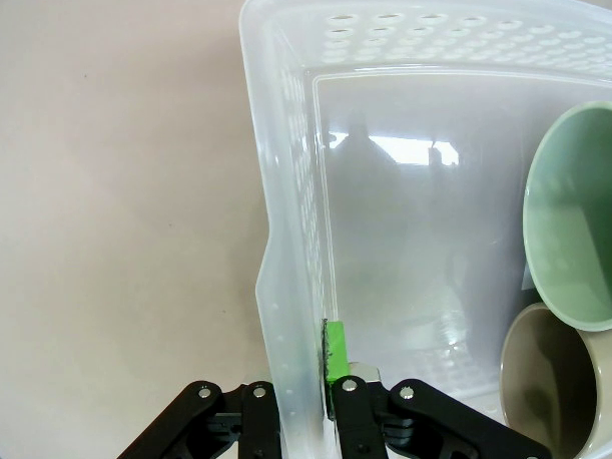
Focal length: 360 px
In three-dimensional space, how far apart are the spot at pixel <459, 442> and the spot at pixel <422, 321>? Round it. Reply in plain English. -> My estimate is 11 centimetres.
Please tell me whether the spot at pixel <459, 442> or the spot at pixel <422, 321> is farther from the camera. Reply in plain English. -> The spot at pixel <422, 321> is the more distant one.
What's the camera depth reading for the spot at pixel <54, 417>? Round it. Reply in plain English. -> Roughly 23 centimetres from the viewpoint.
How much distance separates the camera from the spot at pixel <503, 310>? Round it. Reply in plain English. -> 18 centimetres.
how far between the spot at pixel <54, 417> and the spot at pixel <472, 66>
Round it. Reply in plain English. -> roughly 39 centimetres
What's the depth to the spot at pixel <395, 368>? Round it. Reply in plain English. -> About 19 centimetres.
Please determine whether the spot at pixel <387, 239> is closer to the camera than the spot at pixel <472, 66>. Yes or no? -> no
